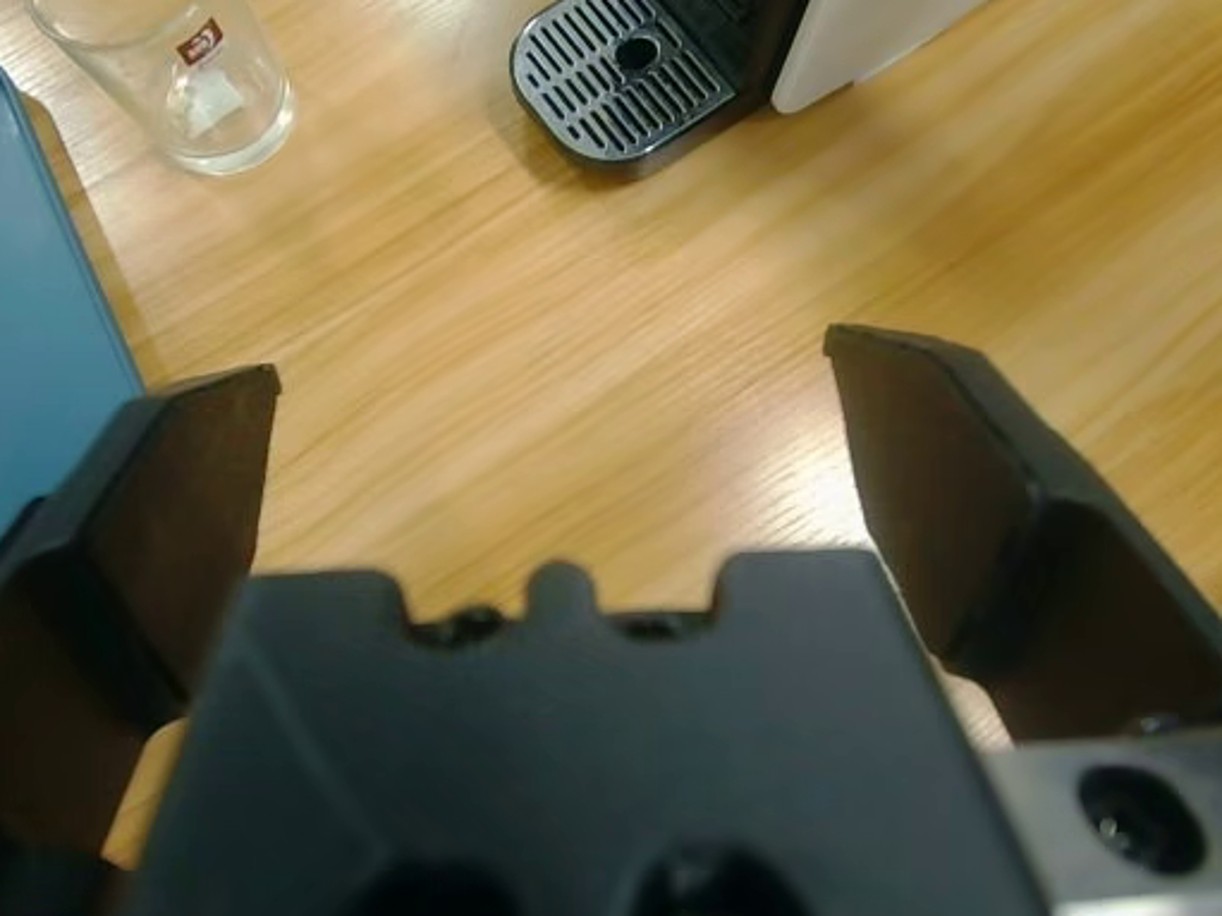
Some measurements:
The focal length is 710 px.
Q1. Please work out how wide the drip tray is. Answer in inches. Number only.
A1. 2.9

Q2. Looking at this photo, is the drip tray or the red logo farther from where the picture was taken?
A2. drip tray

